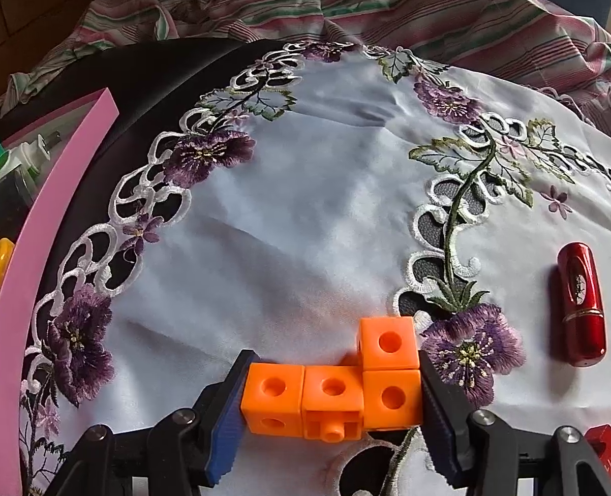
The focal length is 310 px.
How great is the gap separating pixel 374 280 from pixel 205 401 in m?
0.092

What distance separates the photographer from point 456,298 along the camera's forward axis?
0.137 m

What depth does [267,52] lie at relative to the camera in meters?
0.283

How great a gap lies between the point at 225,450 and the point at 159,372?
6.1 centimetres

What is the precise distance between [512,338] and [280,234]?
128 mm

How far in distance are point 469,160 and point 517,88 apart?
168 mm

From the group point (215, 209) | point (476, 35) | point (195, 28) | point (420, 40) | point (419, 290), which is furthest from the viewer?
point (195, 28)

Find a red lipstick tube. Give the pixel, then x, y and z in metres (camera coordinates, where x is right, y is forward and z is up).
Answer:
[581,306], at (0.143, 0.113, -0.028)

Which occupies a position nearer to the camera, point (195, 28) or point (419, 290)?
point (419, 290)

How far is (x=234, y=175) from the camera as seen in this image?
178 mm

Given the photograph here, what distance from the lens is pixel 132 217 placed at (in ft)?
0.533

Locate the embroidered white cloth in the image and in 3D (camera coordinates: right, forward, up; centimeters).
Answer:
(339,182), at (1.9, 17.5, 3.8)

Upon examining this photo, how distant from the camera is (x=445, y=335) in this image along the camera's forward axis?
12.7 cm

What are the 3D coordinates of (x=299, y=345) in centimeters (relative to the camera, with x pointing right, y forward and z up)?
(-0.3, 12.5, -4.0)

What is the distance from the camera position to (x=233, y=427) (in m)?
0.081

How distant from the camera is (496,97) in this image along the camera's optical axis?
24.0 centimetres

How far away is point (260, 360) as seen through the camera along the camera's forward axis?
116 millimetres

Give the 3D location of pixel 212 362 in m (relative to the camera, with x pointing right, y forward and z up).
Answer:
(-0.040, 0.120, -0.047)

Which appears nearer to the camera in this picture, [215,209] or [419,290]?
[419,290]
